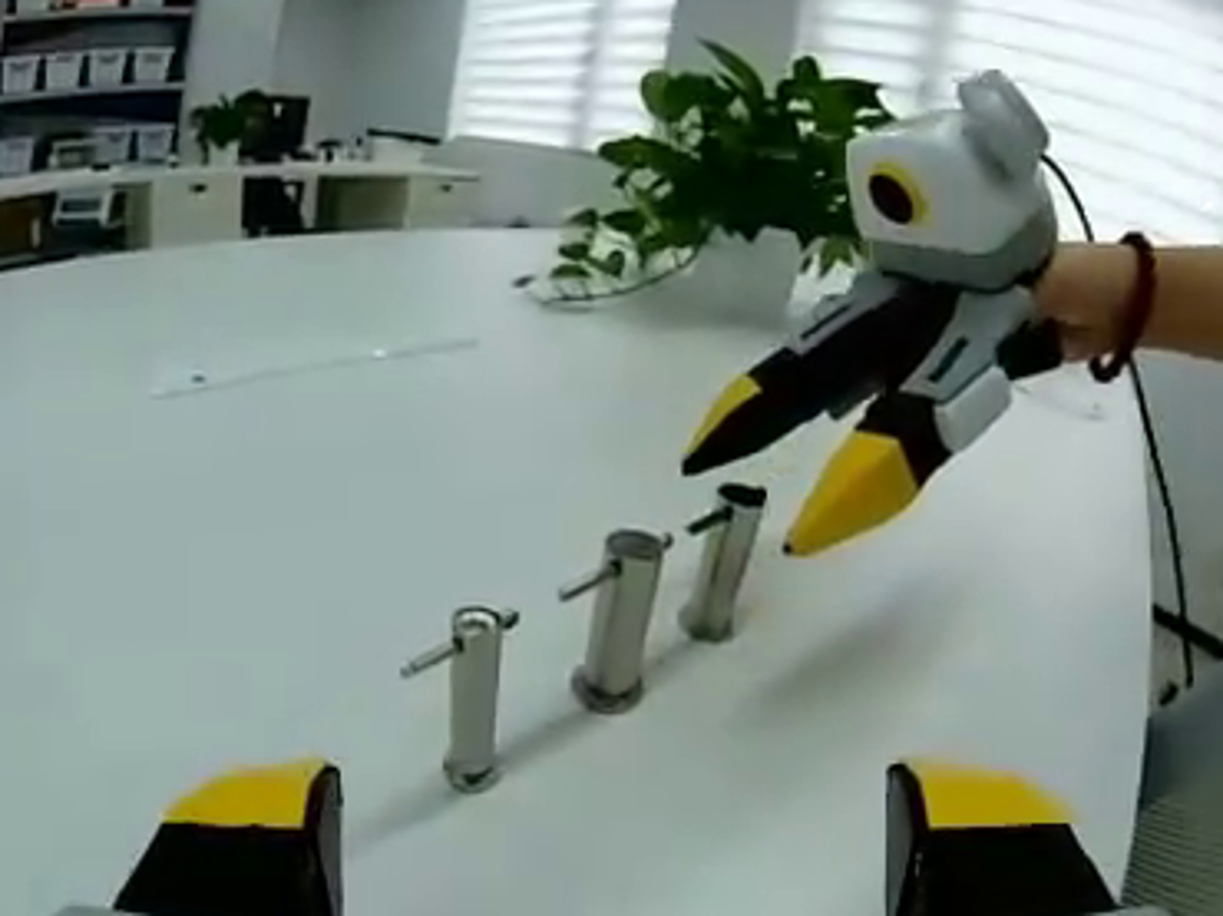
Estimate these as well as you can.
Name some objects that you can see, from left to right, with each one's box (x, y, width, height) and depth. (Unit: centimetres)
1. white storage box: [136, 126, 39, 36]; 365.5 cm
2. green potted plant: [552, 43, 340, 268]; 76.9 cm

